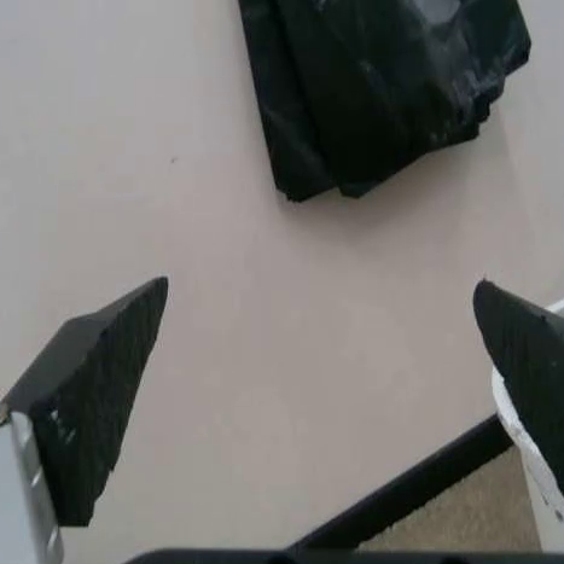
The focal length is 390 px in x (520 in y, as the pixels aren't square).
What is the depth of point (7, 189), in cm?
44.2
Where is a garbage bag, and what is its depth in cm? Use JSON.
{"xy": [368, 85], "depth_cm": 46.7}
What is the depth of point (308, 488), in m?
0.577
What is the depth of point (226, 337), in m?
0.522
